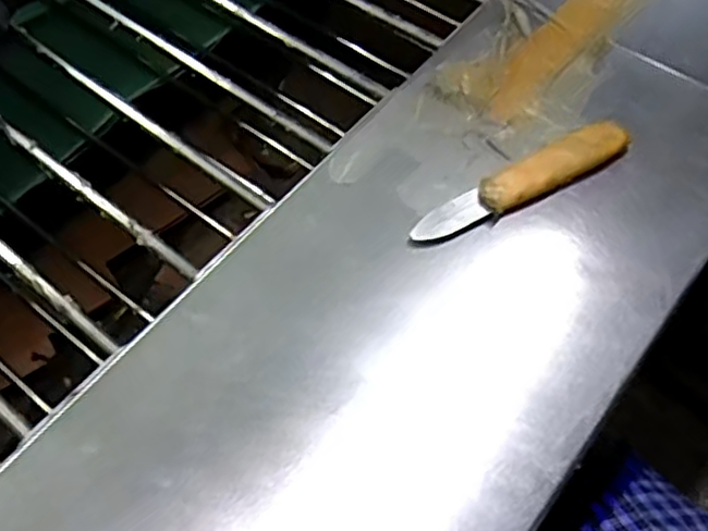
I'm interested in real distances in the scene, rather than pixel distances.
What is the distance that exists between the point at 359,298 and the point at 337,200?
7.4cm

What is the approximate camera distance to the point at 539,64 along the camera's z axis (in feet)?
1.710

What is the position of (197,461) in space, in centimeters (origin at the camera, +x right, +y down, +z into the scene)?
(-8.3, 10.5, 38.0)

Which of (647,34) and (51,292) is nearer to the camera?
(51,292)

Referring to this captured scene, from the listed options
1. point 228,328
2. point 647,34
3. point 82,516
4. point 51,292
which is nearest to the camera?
point 82,516

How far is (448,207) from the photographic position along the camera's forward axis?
1.497 feet

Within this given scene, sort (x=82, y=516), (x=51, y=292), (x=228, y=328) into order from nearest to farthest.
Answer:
(x=82, y=516), (x=228, y=328), (x=51, y=292)

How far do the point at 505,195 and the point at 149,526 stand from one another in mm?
282

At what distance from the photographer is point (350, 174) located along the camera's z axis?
47.7cm

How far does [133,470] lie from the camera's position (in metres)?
0.380

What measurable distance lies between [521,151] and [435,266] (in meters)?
0.111

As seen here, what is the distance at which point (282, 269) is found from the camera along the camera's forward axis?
44.5 centimetres

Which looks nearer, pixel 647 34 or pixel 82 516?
pixel 82 516

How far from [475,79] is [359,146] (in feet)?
0.342

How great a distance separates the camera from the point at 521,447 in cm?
37.8

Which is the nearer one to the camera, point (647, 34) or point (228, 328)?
point (228, 328)

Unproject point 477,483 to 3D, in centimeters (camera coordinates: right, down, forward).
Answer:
(6.4, 11.3, 37.0)

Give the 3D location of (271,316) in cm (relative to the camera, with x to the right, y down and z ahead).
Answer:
(-4.9, 3.0, 42.7)

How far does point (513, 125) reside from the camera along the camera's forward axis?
1.628ft

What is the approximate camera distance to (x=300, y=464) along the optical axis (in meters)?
0.377

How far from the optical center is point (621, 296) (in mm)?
424

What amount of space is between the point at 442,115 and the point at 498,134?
0.136 ft

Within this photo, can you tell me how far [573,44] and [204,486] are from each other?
410 mm
